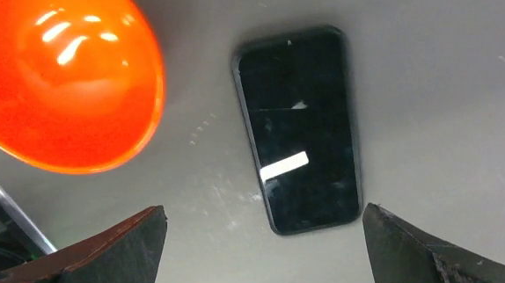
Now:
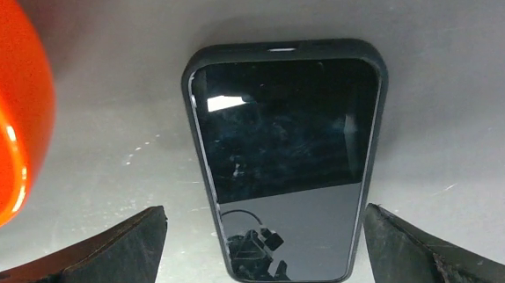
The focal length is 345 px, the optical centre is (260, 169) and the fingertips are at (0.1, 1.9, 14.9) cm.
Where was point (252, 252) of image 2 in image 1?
[288, 204]
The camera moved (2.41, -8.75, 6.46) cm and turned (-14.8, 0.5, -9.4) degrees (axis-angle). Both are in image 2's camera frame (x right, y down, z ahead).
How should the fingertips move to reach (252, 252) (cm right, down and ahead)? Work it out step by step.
In image 1: (288, 204)
Lens distortion: small
With the camera's turn undone = (288, 204) rotated by (14.8, -0.5, 9.4) degrees = (286, 119)
Parallax in y = 119 - 252 = -133 px
Pixels from centre = 119 - 169 = -50 px
Depth = (focal length * move down - pixels from centre * move ahead) / parallax = (345 * (-8.75) - (-50) * 6.46) / (-133) = (-3018.75 - (-323)) / (-133) = -2695.75 / (-133) = 20.3 cm
Right of the camera = (x - centre x) * depth / focal length = (252 - 260) * 20.3 / 345 = -0.5 cm
Down from the camera = (y - centre y) * depth / focal length = (252 - 169) * 20.3 / 345 = 4.9 cm
From the fingertips = (right, down, depth) - fingertips = (-0.5, 4.9, 20.3) - (0.1, 1.9, 14.9) = (-0.6, 3.0, 5.4) cm
Between the fingers? no
